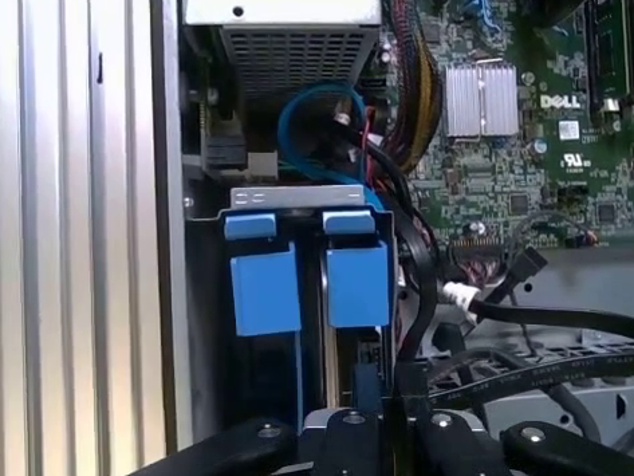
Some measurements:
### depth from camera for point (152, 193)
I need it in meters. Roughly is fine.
roughly 0.33m

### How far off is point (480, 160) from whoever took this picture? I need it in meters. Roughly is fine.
roughly 0.32m

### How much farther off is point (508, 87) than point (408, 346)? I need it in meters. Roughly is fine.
roughly 0.08m

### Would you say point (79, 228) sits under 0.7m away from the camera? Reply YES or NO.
YES

